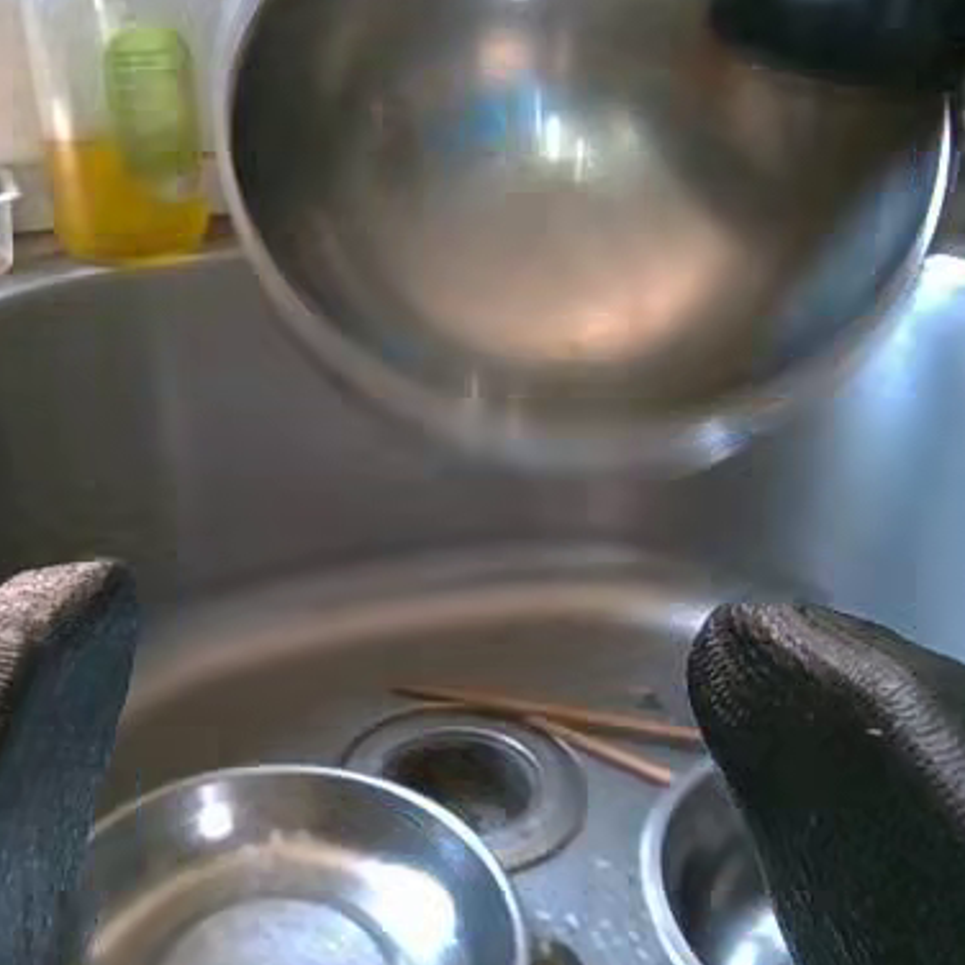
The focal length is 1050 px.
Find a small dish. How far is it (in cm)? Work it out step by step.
Pixel: (278, 958)
Opposite edges: (85, 952), (527, 952)
Size in the image = 527 - 85 = 442 px
Physical size ≈ 14.8 cm
Depth = focal length · physical size / size in the image = 1050 · 14.8 / 442 = 35.2 cm
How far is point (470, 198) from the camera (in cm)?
24.5
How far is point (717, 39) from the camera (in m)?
0.236
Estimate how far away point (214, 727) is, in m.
0.487
